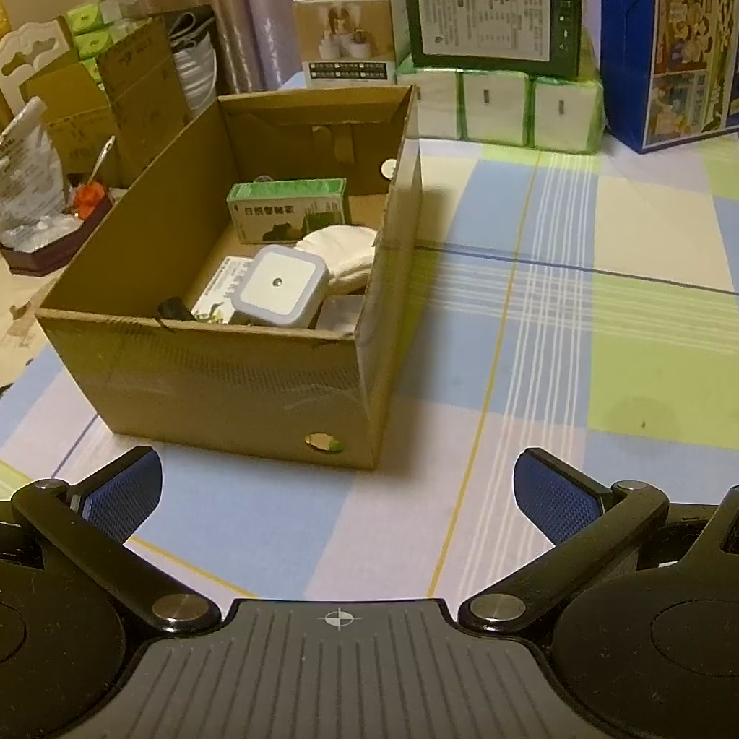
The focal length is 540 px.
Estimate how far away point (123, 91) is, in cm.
121.1
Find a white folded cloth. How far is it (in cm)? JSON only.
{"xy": [340, 254], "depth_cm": 44.9}
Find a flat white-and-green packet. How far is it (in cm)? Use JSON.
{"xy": [217, 292], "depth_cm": 46.3}
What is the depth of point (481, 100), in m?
0.601
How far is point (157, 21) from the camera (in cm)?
132.9
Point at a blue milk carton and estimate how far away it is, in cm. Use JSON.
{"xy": [690, 54], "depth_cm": 50.2}
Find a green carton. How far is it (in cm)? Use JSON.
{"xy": [287, 209], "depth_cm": 51.6}
